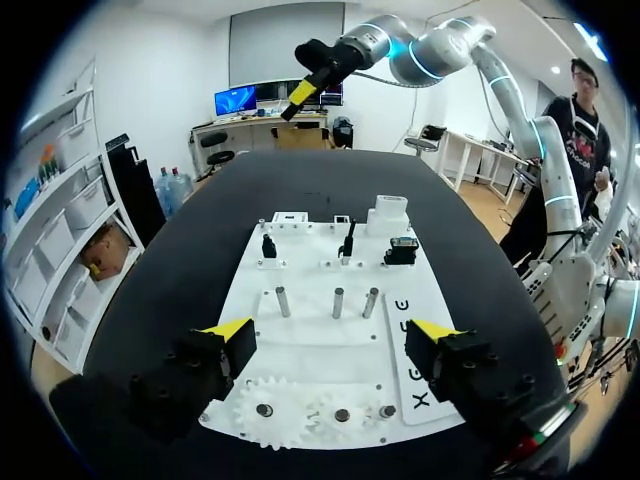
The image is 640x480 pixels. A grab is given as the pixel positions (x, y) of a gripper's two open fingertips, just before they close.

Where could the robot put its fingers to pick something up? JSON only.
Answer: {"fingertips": [[253, 263], [286, 248]]}

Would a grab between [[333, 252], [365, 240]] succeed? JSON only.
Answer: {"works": true}

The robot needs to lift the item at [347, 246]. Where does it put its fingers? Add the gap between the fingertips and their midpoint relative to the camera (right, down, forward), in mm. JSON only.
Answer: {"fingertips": [[326, 247], [370, 243]], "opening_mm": 53, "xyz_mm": [22, 1, 242]}

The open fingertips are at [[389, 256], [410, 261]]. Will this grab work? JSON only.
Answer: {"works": false, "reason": "too_narrow"}

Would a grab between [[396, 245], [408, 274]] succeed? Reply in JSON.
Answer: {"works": true}

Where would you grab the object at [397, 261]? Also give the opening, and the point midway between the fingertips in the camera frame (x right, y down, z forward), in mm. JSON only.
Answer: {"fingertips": [[374, 261], [421, 256]], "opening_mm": 66, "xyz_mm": [86, 18, 252]}

